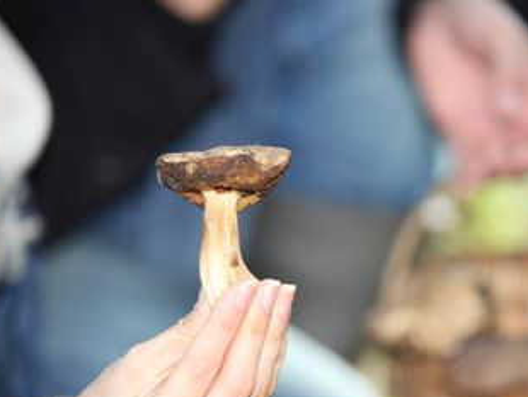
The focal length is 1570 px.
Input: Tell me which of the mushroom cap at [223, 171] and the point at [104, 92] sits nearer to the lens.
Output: The mushroom cap at [223, 171], it seems.
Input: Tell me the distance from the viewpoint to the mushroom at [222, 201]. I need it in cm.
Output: It's roughly 77.6 cm from the lens.
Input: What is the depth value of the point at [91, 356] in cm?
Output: It's 122.8 cm away.
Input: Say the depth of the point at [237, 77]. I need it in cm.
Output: Approximately 146.1 cm.
